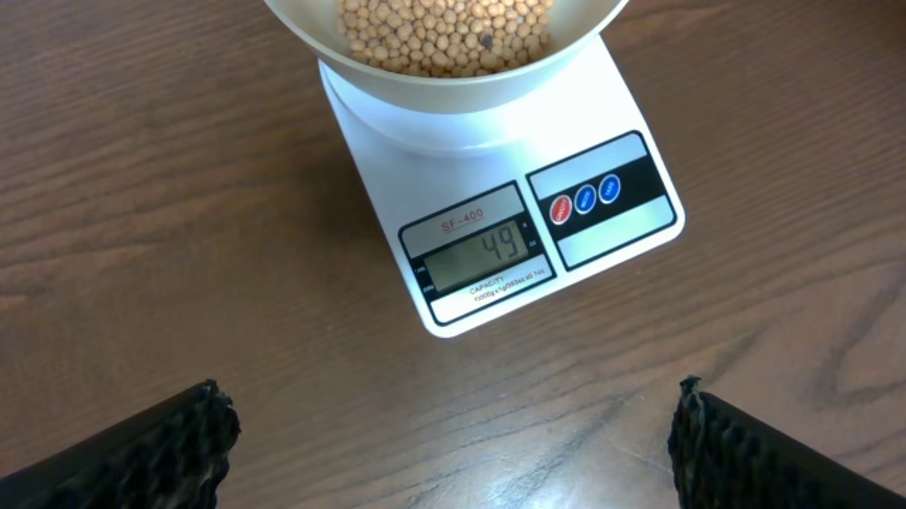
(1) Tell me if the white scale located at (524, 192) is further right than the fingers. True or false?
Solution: true
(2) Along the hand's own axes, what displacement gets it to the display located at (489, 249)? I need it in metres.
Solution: right 0.02 metres, down 0.03 metres and forward 0.15 metres
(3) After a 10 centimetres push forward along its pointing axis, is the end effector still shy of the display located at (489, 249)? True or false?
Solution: true
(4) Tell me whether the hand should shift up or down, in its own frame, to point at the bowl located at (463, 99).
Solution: up
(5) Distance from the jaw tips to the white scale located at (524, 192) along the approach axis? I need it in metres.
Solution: ~0.16 metres
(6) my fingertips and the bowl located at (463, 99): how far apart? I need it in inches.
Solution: ~5 inches
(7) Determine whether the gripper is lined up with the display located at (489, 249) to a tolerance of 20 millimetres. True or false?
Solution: false
